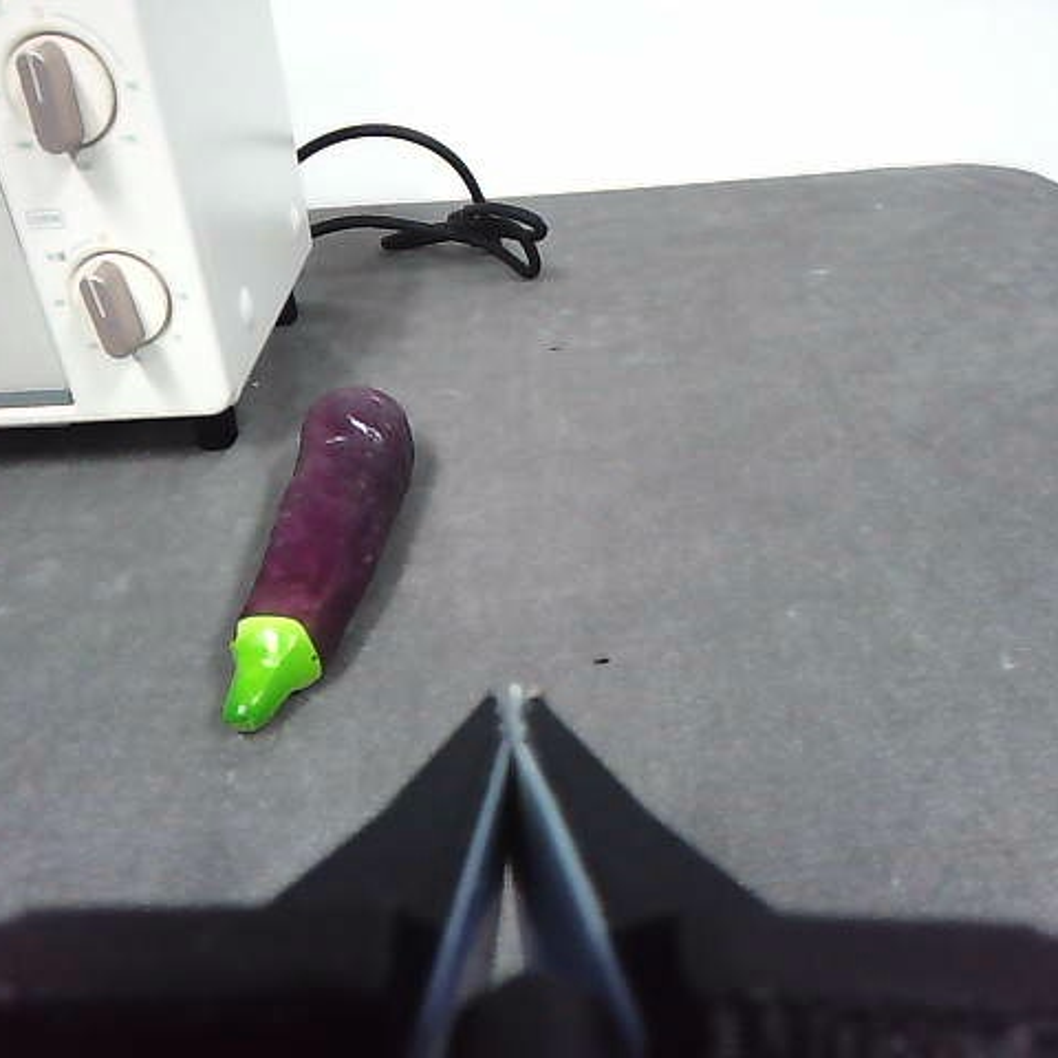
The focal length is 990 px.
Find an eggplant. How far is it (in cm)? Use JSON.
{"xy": [349, 486], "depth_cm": 34.5}
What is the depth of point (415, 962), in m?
0.06
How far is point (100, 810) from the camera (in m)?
0.28
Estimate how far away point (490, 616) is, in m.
0.34
